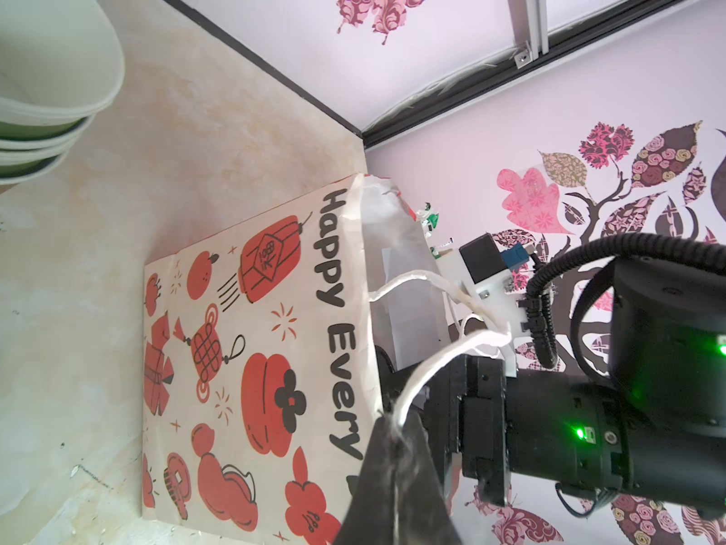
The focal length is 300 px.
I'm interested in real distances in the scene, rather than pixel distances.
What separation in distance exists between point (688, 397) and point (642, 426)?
0.121 feet

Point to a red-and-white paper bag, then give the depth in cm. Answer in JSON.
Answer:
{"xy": [255, 359], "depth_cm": 19.3}

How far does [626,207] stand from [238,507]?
689 millimetres

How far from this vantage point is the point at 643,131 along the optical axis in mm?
498

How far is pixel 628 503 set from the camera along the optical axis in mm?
518

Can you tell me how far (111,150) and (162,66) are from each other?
129mm

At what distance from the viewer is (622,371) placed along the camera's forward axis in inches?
5.39

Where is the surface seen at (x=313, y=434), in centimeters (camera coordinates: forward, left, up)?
(16.0, 2.4, -7.6)

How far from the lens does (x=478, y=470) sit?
0.151 metres

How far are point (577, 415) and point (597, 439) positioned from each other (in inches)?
0.48

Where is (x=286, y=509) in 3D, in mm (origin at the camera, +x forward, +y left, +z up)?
(170, 39, -116)

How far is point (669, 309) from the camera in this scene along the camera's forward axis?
0.349 feet

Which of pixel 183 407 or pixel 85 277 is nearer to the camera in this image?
pixel 183 407

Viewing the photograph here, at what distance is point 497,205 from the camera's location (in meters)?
0.640

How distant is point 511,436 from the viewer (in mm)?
166

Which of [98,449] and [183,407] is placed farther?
[98,449]

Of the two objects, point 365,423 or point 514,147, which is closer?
point 365,423

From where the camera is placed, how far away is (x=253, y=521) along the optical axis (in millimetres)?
188
